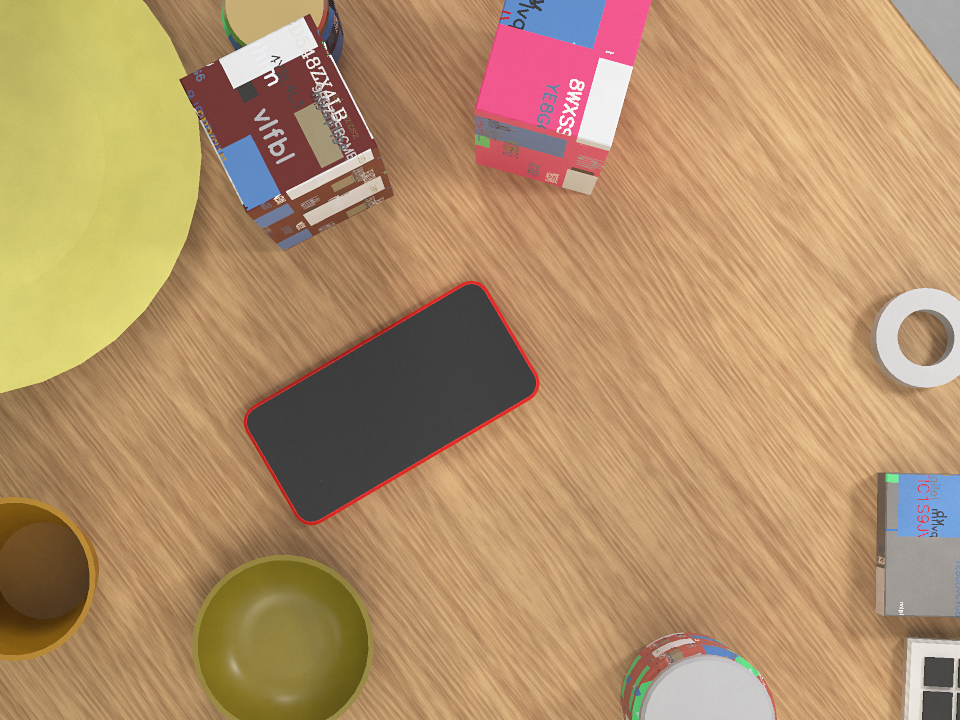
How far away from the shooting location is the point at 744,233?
128.1 centimetres

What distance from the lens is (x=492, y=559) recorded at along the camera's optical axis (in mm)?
1274

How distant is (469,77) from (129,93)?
19.3 centimetres

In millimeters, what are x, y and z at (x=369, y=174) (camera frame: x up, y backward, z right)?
(95, -1153, -57)

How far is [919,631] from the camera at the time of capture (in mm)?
1272

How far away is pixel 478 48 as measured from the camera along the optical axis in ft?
4.218

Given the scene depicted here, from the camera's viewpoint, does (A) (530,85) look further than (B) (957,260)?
No

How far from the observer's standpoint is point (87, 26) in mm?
1275

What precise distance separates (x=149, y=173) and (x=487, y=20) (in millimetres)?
211

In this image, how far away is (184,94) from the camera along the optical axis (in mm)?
1265

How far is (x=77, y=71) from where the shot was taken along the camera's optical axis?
1280 mm

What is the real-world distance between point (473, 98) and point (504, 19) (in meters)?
0.204

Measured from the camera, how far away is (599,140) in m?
1.079

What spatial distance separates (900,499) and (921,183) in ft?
0.598

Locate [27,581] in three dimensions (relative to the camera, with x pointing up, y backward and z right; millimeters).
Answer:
(-125, -1269, -255)
